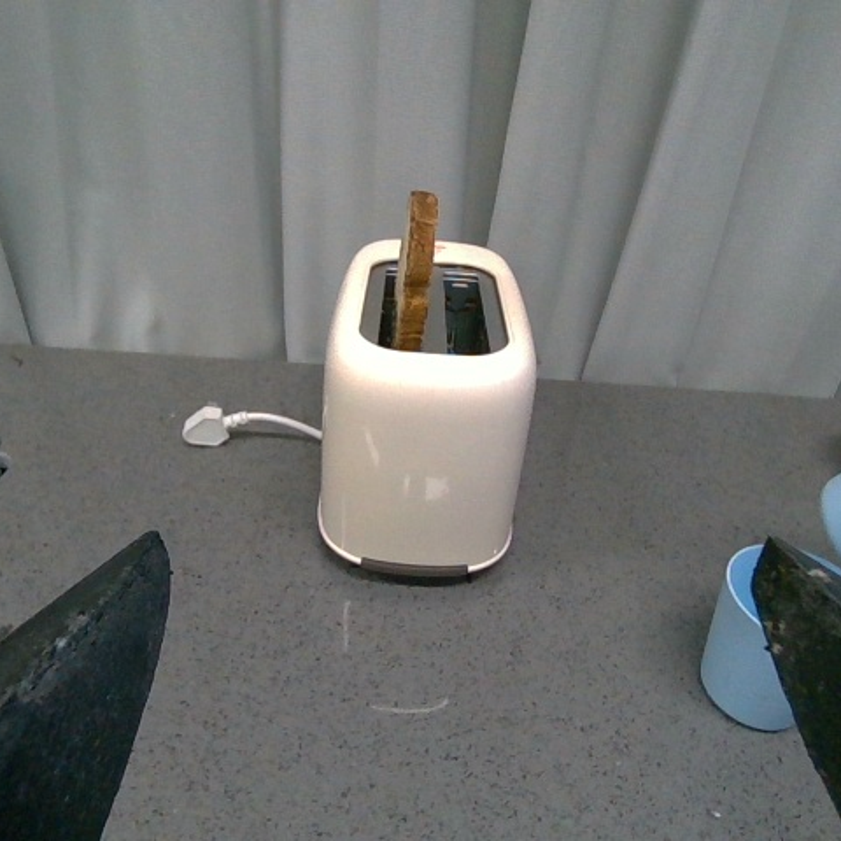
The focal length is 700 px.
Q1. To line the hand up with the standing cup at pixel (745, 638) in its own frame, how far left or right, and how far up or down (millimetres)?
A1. 179 millimetres to the right and 215 millimetres down

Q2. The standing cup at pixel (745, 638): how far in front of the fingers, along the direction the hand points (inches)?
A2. ~7.4 inches

